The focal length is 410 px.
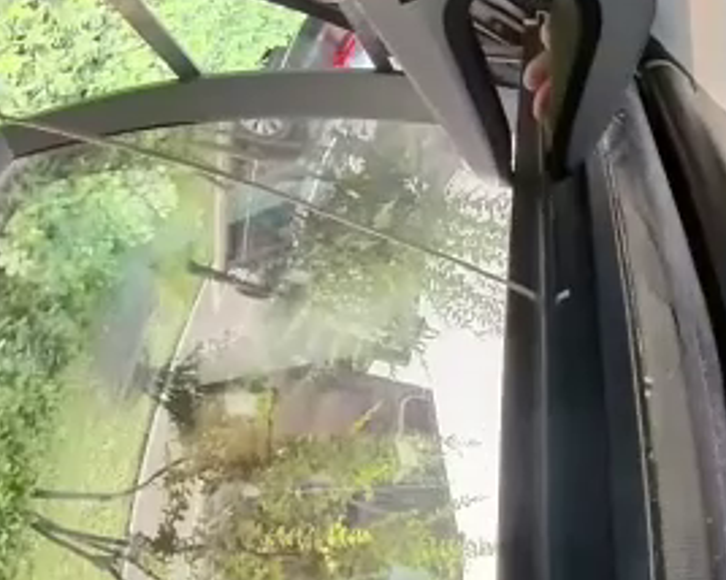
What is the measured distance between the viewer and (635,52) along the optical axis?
12.8 centimetres

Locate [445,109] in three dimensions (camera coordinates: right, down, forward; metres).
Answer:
(0.028, -0.071, 0.163)

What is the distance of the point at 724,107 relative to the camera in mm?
341

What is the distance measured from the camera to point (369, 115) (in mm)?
442

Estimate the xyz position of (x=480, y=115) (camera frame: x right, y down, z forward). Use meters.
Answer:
(0.041, -0.070, 0.161)

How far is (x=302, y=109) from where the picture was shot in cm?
46.0

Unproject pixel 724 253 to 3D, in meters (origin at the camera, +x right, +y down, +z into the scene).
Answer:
(0.200, -0.036, 0.181)

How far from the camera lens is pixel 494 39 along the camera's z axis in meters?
0.378

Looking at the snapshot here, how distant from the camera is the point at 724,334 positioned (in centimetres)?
15.3

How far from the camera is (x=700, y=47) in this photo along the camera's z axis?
1.051ft

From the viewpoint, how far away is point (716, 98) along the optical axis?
1.121 feet

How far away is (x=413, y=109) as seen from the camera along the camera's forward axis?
0.427m
